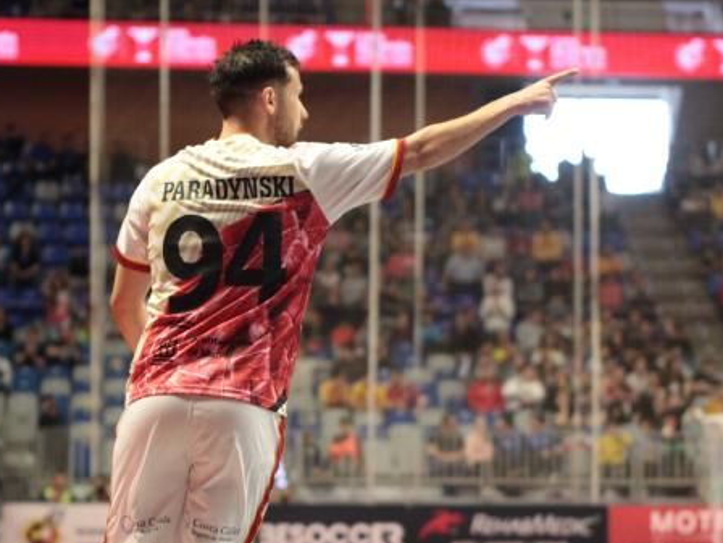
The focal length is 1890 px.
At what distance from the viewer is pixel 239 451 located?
14.9 feet

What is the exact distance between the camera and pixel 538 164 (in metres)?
23.5

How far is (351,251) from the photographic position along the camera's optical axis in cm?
2173

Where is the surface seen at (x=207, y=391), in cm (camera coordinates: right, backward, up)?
(-37, -453, -29)

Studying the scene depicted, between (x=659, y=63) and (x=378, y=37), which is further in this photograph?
(x=659, y=63)

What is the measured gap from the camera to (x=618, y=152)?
26.4 metres

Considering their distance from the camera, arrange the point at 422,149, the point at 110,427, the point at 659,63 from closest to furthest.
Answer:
1. the point at 422,149
2. the point at 110,427
3. the point at 659,63

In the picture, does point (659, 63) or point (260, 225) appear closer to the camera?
point (260, 225)

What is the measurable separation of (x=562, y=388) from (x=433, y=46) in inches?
187

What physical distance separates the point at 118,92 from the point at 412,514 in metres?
5.68

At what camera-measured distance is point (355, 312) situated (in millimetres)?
20711

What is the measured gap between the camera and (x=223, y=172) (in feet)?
15.2

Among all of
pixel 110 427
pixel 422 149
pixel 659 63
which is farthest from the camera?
pixel 659 63

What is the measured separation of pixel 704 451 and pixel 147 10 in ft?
25.9

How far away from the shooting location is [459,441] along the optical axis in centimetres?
2091

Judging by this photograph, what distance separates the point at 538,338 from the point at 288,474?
3.61 meters

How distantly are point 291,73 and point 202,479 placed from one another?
1.06 meters

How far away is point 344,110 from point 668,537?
666cm

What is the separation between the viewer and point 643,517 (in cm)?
2169

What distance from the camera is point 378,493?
68.6 ft

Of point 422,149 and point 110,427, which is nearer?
point 422,149

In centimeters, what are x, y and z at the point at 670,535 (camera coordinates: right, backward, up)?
(357, -2178, -305)

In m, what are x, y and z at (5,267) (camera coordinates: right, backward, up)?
(-4.67, -24.75, 0.05)
